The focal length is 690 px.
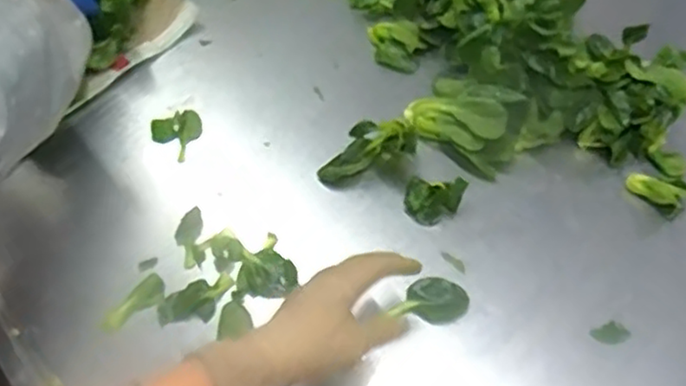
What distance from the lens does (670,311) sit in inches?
24.67

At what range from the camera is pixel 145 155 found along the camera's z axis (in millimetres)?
773

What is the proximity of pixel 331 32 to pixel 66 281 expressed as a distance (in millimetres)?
439

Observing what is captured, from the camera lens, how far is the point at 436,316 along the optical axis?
2.072 ft

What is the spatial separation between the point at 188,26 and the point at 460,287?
0.497 metres

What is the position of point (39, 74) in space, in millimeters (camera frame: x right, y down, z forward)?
(-261, -102, 596)

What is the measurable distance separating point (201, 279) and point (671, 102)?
1.676 feet

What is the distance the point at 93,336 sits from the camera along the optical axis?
0.635m

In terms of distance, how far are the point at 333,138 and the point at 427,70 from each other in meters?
0.151

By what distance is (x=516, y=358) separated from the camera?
1.999 feet

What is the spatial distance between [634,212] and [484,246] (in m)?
0.160

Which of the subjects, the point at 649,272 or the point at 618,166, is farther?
the point at 618,166

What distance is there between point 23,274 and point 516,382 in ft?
1.589

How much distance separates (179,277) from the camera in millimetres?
665

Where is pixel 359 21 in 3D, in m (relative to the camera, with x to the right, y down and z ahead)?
(0.022, -0.221, 0.890)

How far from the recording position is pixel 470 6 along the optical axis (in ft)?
2.588

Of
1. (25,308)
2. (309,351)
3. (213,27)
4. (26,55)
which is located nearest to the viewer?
(309,351)

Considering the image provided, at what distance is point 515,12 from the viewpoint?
2.535ft

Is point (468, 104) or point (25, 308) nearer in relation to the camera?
point (25, 308)

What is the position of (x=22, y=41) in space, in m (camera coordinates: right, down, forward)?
(-0.282, -0.133, 0.609)

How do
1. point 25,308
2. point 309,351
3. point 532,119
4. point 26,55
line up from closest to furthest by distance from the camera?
point 309,351
point 26,55
point 25,308
point 532,119

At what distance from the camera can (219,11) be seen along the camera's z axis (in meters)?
0.916

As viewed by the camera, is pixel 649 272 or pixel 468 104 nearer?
pixel 649 272
